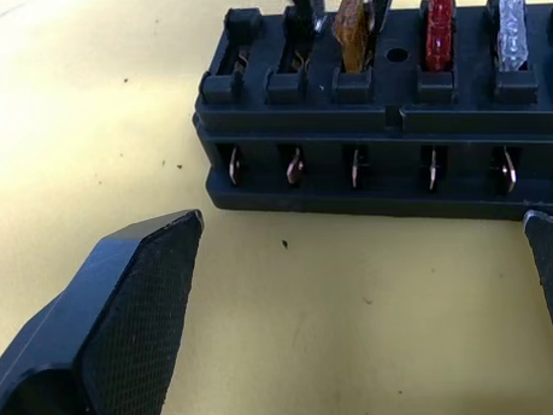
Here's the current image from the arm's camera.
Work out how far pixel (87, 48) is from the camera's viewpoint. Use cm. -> 18.0 centimeters
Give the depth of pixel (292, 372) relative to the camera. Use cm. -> 10.3 centimeters
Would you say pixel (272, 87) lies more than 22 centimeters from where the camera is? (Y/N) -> N
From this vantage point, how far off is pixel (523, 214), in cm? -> 10.3 centimeters
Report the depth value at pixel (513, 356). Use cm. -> 9.3 centimeters
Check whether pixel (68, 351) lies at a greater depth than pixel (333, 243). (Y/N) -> N
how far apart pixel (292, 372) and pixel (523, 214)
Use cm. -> 6.2 centimeters
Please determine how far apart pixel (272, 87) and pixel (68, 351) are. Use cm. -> 6.5 centimeters
